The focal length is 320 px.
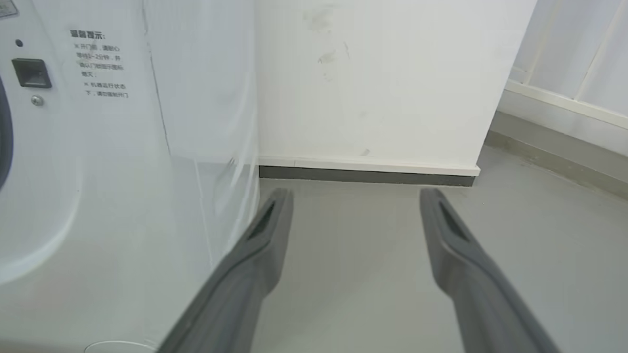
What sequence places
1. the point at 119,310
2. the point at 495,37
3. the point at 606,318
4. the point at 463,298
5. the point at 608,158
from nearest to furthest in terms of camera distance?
1. the point at 463,298
2. the point at 119,310
3. the point at 606,318
4. the point at 495,37
5. the point at 608,158

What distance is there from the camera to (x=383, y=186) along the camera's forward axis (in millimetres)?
1030

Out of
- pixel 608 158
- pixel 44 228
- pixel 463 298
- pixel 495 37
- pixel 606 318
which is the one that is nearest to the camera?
pixel 463 298

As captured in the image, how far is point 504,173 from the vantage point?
45.69 inches

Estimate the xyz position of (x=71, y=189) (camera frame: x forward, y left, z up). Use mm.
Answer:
(324, 225, -12)

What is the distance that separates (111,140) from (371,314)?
0.555 meters

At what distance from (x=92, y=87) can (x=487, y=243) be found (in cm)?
90.3

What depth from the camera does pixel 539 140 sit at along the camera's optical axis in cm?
130.5

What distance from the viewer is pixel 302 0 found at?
0.782 m

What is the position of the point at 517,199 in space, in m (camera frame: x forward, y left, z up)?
(1.023, -0.688, -0.076)

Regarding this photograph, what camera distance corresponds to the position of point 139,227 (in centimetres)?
33.3

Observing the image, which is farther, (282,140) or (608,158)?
(608,158)

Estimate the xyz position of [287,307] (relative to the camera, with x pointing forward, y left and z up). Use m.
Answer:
(0.655, 0.052, -0.261)

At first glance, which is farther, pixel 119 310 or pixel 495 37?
pixel 495 37

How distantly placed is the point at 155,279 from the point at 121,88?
0.218 m

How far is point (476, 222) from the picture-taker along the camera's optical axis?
35.86 inches

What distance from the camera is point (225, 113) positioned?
0.485 meters

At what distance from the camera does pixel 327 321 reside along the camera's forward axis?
63.1cm

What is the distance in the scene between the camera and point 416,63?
85.1 centimetres

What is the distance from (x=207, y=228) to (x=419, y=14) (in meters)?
0.720

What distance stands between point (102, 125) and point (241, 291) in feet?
0.833

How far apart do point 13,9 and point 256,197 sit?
66.2 centimetres

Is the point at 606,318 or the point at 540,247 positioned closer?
the point at 606,318
